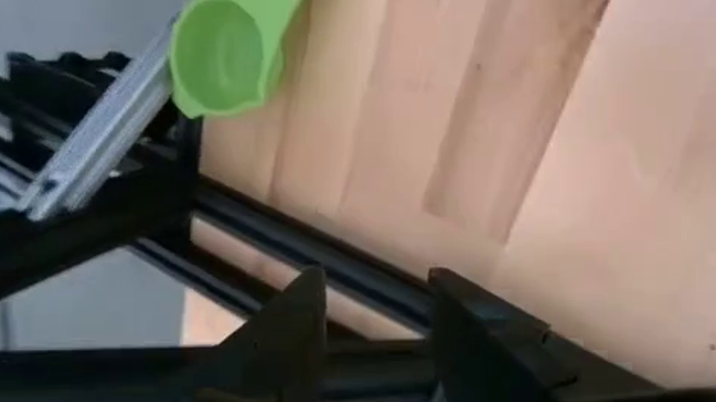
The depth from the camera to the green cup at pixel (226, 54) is 25.4 centimetres.
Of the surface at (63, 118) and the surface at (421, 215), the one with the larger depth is the surface at (63, 118).
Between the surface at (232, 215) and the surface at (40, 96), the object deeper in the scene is the surface at (40, 96).
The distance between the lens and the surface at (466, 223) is 25.0 centimetres.
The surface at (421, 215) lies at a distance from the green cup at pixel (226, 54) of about 13.2 centimetres.
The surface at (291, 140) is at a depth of 28.2 centimetres.
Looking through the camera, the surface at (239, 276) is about 31.7 centimetres away.
